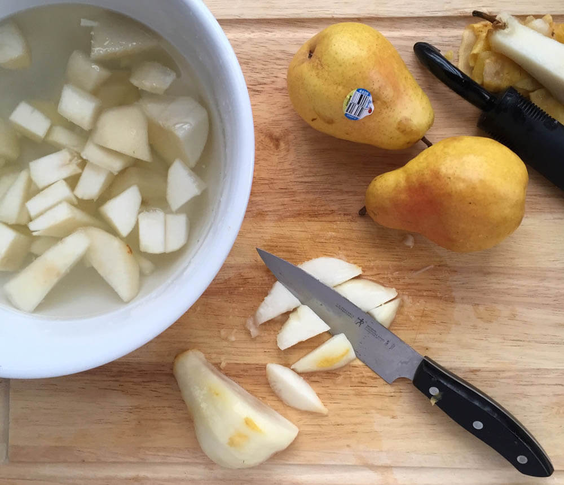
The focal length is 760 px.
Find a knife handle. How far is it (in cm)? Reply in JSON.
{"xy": [483, 418], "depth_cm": 42.9}
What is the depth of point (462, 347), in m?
0.447
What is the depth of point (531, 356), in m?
0.446
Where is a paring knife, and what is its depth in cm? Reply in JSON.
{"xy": [417, 370], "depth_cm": 43.6}
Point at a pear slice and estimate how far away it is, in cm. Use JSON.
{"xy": [229, 415], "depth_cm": 42.8}
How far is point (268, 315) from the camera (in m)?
0.443
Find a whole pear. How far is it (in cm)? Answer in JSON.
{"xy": [454, 194], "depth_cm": 39.9}
